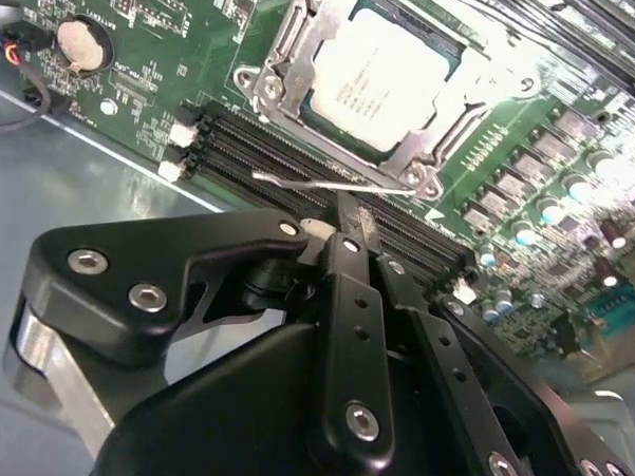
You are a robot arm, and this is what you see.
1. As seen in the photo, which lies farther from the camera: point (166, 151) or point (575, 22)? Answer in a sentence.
Point (166, 151) lies farther out.
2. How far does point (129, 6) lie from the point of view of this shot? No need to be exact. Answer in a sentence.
The depth is 17 cm.
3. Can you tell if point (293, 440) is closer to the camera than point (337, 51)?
Yep
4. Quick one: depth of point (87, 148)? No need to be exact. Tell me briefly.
Roughly 20 cm.
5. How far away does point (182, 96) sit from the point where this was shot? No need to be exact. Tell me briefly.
18 cm or so.
